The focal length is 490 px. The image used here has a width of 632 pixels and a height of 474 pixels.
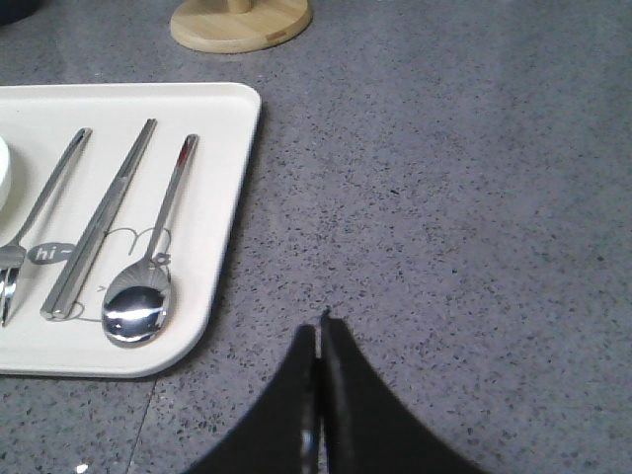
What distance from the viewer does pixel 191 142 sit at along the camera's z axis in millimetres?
374

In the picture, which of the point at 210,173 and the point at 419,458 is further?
the point at 210,173

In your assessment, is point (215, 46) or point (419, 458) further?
point (215, 46)

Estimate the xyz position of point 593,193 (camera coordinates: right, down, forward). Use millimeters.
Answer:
(181, -21, 315)

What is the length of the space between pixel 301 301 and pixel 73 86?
30.0 cm

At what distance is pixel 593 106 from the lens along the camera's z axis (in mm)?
380

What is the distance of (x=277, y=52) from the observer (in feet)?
1.549

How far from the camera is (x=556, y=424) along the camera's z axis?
0.717ft

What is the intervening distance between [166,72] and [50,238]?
0.684 ft

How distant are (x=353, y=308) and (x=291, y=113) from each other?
19.6cm

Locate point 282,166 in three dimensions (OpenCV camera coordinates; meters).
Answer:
(-0.022, -0.043, 0.354)

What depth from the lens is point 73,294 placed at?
0.282 meters

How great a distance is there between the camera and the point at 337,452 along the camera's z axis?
0.234ft

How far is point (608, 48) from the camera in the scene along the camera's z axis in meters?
0.438

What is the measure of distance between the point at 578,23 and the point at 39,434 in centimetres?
54.2

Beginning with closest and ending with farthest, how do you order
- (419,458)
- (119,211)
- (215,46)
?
(419,458), (119,211), (215,46)

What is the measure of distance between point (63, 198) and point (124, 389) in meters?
0.163

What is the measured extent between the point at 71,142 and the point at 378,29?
0.308 metres

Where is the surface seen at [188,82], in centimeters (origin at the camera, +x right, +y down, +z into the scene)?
(-11.3, -13.0, 44.4)

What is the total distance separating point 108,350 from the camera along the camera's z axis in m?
0.256

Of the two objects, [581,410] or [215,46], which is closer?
[581,410]

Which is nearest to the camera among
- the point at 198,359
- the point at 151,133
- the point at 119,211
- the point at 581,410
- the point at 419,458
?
the point at 419,458

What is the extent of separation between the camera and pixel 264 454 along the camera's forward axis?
65 mm
